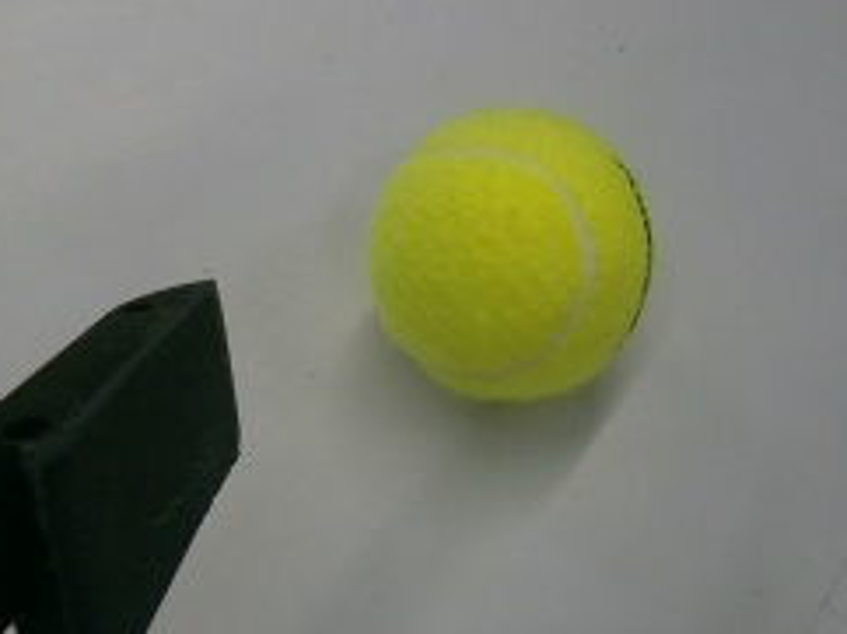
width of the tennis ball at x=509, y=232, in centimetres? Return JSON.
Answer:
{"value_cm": 6.0}
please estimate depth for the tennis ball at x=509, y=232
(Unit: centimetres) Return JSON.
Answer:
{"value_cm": 14.9}
